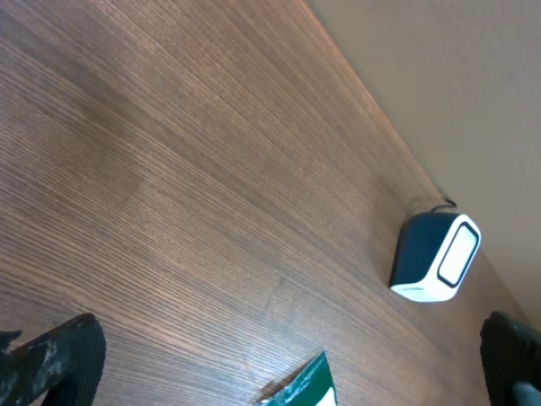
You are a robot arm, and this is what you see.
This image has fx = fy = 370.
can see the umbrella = NO
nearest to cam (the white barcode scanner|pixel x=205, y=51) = pixel x=205, y=51
